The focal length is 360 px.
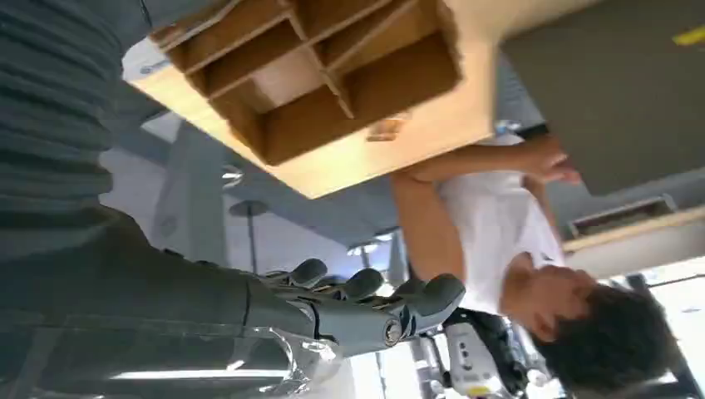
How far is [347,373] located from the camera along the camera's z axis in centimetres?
478.1

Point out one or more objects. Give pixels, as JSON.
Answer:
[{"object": "card", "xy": [384, 127]}, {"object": "box", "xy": [317, 75]}]
